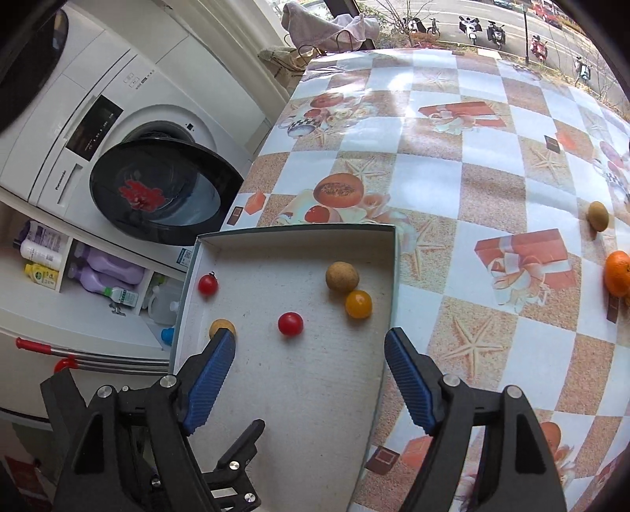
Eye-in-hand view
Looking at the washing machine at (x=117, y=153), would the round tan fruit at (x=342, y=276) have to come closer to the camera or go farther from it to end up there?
farther

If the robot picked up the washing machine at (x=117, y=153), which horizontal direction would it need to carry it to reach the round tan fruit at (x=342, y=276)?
right

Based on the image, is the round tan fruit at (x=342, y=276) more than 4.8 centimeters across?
no

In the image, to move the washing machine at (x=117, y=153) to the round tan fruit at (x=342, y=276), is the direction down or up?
down

